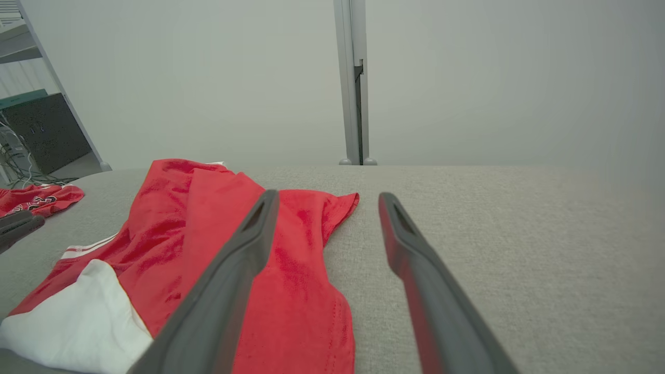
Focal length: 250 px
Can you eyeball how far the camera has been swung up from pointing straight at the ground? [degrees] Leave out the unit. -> 60
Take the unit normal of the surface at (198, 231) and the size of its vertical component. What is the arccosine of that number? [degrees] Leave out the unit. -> 6
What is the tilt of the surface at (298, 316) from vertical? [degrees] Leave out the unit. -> 74
